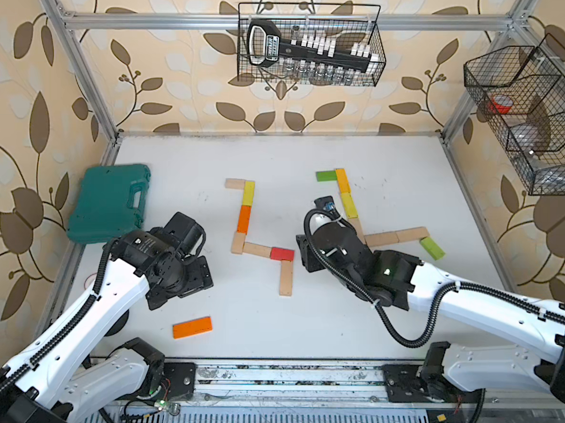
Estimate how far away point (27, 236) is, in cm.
83.9
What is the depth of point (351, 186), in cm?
107.7
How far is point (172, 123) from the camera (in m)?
1.233
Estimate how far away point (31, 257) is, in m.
0.849
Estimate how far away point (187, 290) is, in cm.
67.1
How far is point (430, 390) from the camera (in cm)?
66.0
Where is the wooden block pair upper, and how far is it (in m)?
(253, 248), 0.945 m
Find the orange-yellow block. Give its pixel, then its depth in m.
(342, 175), 1.101 m
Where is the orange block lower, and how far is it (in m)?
(202, 325), 0.830 m
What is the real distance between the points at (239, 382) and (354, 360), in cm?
25.9
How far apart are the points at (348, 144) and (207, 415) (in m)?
0.871
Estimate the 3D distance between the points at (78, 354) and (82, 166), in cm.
77.6
